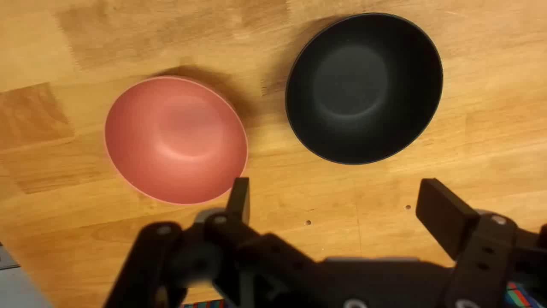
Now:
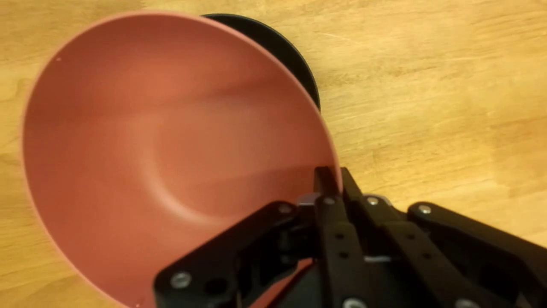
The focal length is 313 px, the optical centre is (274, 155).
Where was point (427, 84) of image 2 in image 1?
[530, 57]
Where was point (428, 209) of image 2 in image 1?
on the gripper
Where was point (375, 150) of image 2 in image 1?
[469, 114]
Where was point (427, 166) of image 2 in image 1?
[512, 127]
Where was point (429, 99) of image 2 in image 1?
[529, 70]
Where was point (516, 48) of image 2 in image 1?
out of view
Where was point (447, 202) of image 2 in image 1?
[523, 156]
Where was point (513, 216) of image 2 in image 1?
out of view
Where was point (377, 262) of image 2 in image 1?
on the gripper
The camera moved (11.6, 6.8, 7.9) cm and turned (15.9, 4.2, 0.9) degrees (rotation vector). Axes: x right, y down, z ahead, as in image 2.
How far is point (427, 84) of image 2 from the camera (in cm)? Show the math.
Match in image 1: (530, 57)
Lens distortion: small
With the camera's turn undone = (530, 57) rotated by (-15.9, -4.2, -0.9) degrees = (483, 146)
Shift in y = 146 - 84 = 62 px
Pixels from centre = 146 - 155 = -9 px
Depth = (focal length * move down - pixels from centre * move ahead) / shift = (313 * 6.8 - (-9) * 7.9) / 62 = (2128.4 - (-71.1)) / 62 = 2199.5 / 62 = 35.5 cm
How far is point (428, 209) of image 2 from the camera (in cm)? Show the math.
Match in image 1: it moves with the camera, so can't triangulate
Depth by eye: about 11.9 cm
